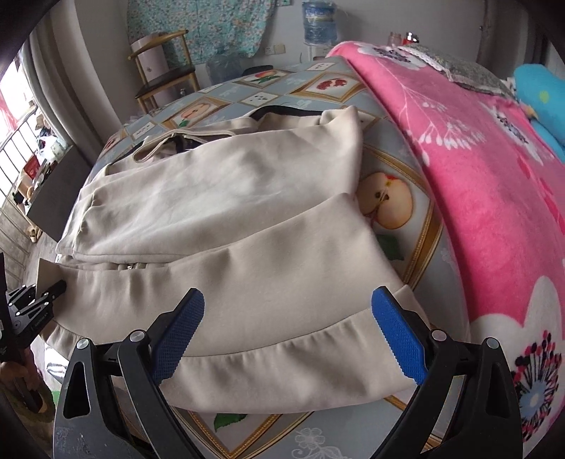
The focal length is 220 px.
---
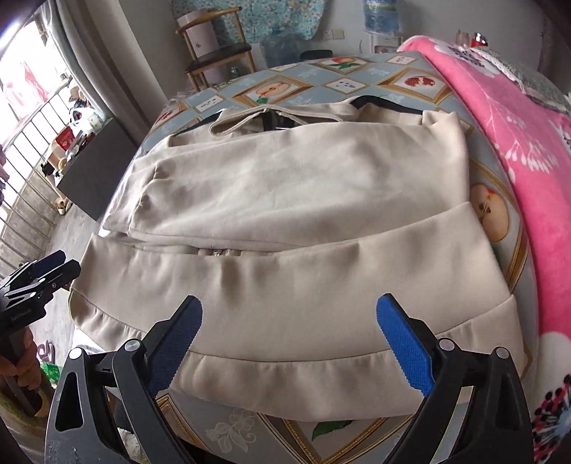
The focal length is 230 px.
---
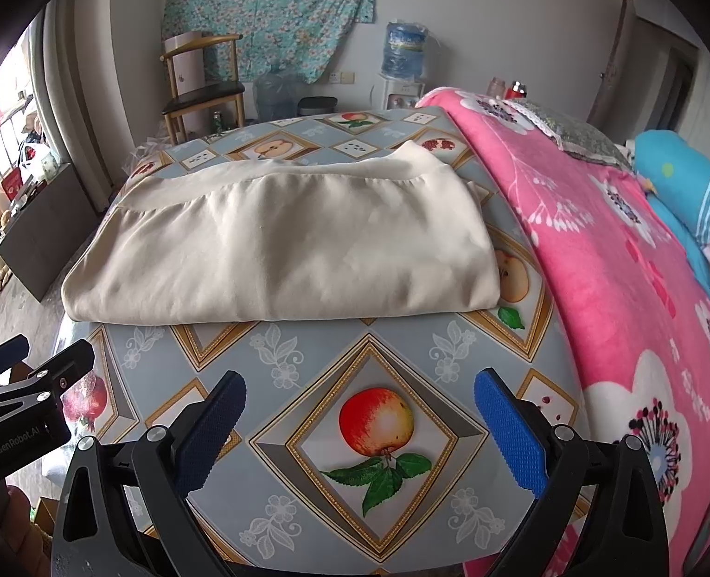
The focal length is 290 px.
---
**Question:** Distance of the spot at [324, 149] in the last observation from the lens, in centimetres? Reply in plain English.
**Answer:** From where the picture was taken, the spot at [324, 149] in the last observation is about 44 cm away.

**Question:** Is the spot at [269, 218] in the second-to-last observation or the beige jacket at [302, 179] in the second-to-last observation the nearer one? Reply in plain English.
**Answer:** Between the spot at [269, 218] in the second-to-last observation and the beige jacket at [302, 179] in the second-to-last observation, the one closer to the camera is the spot at [269, 218] in the second-to-last observation.

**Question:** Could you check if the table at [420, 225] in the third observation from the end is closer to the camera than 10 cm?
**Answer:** No

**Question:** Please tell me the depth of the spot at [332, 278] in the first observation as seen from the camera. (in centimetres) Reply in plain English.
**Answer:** In camera coordinates, the spot at [332, 278] in the first observation has a depth of 15 cm.

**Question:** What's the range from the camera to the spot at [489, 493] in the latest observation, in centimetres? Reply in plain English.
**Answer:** The spot at [489, 493] in the latest observation is at a depth of 16 cm.

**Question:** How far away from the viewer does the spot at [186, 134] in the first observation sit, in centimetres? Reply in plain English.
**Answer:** The distance from the camera to the spot at [186, 134] in the first observation is 25 cm.

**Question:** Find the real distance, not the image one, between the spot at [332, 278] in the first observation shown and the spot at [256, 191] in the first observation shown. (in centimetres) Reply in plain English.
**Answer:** The real-world distance between the spot at [332, 278] in the first observation shown and the spot at [256, 191] in the first observation shown is approximately 11 cm.

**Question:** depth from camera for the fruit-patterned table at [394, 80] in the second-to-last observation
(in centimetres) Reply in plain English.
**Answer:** The fruit-patterned table at [394, 80] in the second-to-last observation lies at roughly 33 cm from the camera.

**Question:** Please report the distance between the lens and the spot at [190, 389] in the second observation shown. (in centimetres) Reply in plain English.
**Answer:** Along the camera's viewing axis, the spot at [190, 389] in the second observation shown is 13 cm out.

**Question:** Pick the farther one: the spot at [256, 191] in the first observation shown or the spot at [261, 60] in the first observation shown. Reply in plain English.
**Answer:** Of the two, the spot at [256, 191] in the first observation shown and the spot at [261, 60] in the first observation shown, the farther is the spot at [261, 60] in the first observation shown.

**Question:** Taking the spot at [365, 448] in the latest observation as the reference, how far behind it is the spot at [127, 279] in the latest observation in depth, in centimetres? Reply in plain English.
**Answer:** The distance from the camera to the spot at [127, 279] in the latest observation exceeds that to the spot at [365, 448] in the latest observation by 4 cm.

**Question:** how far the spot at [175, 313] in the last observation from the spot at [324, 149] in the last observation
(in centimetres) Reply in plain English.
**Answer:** The distance separating the spot at [175, 313] in the last observation and the spot at [324, 149] in the last observation is roughly 36 cm.

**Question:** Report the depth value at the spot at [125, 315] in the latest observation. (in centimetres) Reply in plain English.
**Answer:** The spot at [125, 315] in the latest observation is at a depth of 21 cm.

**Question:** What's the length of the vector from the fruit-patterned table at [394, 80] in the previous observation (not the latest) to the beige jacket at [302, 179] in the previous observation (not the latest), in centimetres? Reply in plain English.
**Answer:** The actual distance between the fruit-patterned table at [394, 80] in the previous observation (not the latest) and the beige jacket at [302, 179] in the previous observation (not the latest) is close to 32 cm.

